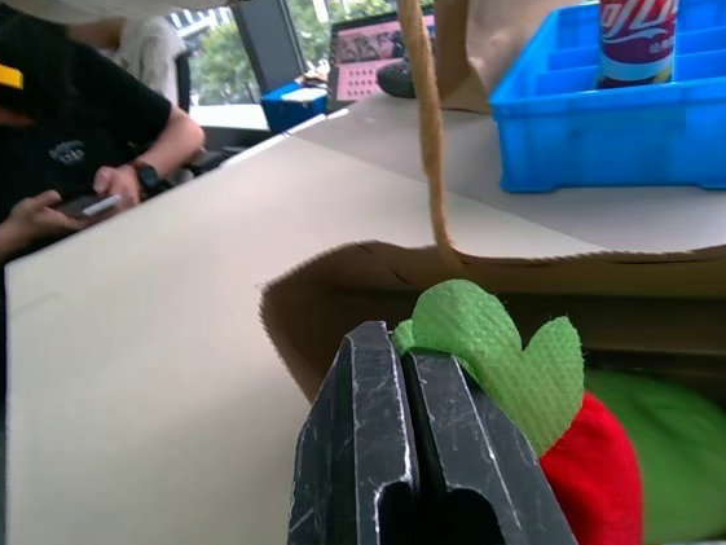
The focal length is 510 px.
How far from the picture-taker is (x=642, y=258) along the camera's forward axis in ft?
0.49

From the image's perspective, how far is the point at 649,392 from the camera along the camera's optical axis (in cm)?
19.3

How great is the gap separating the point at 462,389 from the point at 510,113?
362 millimetres

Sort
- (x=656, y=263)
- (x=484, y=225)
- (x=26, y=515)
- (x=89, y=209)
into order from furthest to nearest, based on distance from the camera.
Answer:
1. (x=89, y=209)
2. (x=484, y=225)
3. (x=26, y=515)
4. (x=656, y=263)

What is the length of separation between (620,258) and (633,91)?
24.7 centimetres

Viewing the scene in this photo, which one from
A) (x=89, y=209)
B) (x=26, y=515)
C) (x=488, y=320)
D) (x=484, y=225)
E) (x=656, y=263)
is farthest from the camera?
(x=89, y=209)

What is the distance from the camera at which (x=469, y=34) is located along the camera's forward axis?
52.5cm

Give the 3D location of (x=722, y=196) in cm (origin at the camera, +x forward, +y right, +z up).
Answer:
(35.7, 24.7, 5.2)

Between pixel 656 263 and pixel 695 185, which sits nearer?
pixel 656 263

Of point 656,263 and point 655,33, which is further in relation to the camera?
point 655,33

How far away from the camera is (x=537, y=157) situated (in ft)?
1.33

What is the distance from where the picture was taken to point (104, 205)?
0.84 metres

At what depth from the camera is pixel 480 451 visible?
60 millimetres

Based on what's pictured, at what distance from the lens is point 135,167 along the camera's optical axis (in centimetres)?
90.5

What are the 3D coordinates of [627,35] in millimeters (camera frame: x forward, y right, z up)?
(381, 194, 174)

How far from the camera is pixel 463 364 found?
0.08 metres

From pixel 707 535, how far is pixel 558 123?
28.9 centimetres

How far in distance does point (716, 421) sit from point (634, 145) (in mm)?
245

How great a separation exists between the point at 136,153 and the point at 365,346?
3.511 feet

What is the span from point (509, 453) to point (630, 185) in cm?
39.1

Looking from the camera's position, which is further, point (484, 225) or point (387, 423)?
point (484, 225)

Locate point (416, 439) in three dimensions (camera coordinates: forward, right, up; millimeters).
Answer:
(64, 7, -21)

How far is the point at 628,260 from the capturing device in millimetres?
151
